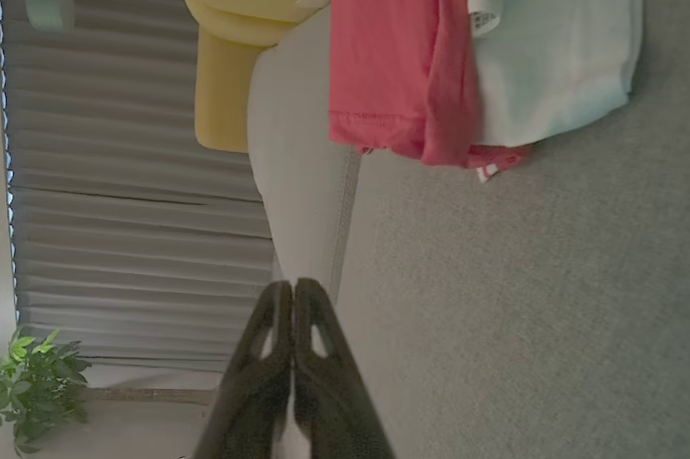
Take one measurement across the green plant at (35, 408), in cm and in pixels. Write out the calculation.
True size ≈ 75.3 cm
Opposite edges: (35, 451), (37, 343)
Size in pixels = sqrt((37 - 35)^2 + (451 - 343)^2) = 108 px
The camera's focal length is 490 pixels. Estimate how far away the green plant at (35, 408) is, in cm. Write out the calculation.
Distance from the camera = focal length * true size / size in pixels = 490 * 75.3 / 108 = 341.6 cm
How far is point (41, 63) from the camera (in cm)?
351.2
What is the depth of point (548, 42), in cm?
16.0
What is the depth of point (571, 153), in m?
0.17
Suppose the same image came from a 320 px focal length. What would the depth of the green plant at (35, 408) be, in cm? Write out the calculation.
Distance from the camera = focal length * true size / size in pixels = 320 * 75.3 / 108 = 223.1 cm
